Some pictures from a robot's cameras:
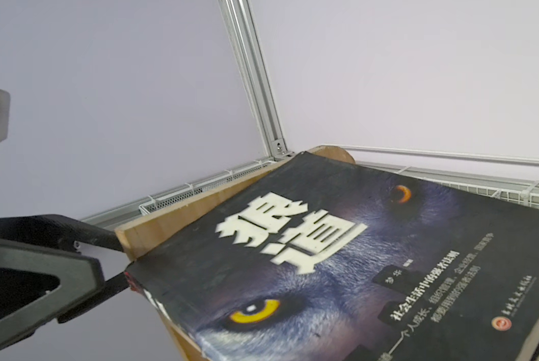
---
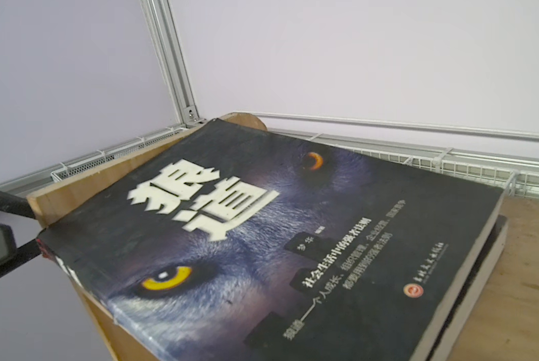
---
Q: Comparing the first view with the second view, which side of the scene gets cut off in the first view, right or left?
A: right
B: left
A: A
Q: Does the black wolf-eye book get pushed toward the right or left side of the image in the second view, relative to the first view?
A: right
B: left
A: B
